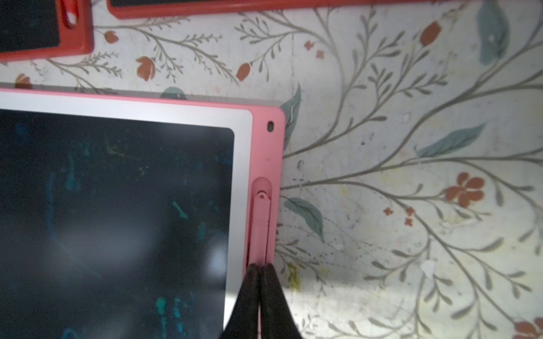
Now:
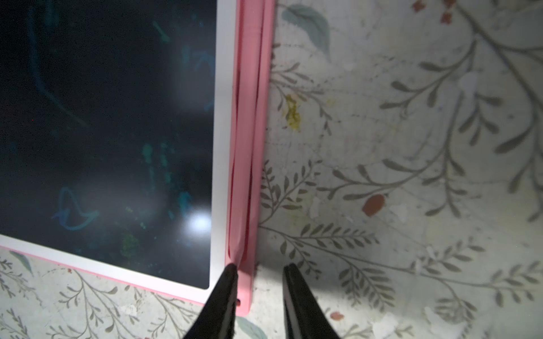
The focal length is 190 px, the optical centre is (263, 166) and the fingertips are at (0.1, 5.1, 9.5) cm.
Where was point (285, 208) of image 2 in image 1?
out of view
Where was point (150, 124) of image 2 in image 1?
[165, 282]
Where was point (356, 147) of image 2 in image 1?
[346, 307]
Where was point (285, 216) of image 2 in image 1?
out of view
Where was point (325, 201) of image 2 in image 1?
out of view
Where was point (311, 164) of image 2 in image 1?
[310, 317]
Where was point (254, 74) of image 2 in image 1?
[262, 255]
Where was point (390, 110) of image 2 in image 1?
[371, 281]
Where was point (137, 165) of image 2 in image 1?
[150, 315]
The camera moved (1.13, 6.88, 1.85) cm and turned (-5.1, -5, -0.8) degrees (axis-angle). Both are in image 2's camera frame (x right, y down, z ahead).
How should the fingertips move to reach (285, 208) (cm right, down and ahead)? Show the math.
Match in image 1: out of view, so can't triangulate
Estimated depth ≈ 9.5 cm
Right of the camera ≈ 1.1 cm
Down from the camera ≈ 1.9 cm
Offset = (right, down, depth) − fingertips = (1.1, 1.9, 9.5) − (0.1, 5.1, 9.5) = (1.0, -3.2, 0.0) cm
Between the fingers? no
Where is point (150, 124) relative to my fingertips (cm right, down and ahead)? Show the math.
Match in image 1: (165, 282)
Lens distortion: small
With the camera's turn undone = (165, 282) rotated by (5.1, 5, 0.8) degrees = (188, 255)
Disparity in y = 255 − 124 = 131 px
Pixels from centre = 255 − 166 = 89 px
Depth = (focal length × move down − pixels from centre × move ahead) ÷ disparity = (190 × 6.88 − 89 × 1.85) ÷ 131 = (1307.2 − 164.65) ÷ 131 = 1142.55 ÷ 131 = 8.7 cm
Right of the camera = (x − centre x) × depth ÷ focal length = (150 − 263) × 8.7 ÷ 190 = -5.2 cm
Down from the camera = (y − centre y) × depth ÷ focal length = (124 − 166) × 8.7 ÷ 190 = -1.9 cm
Offset = (right, down, depth) − fingertips = (-5.2, -1.9, 8.7) − (0.1, 5.1, 9.5) = (-5.3, -7.0, -0.8) cm
Between the fingers? no
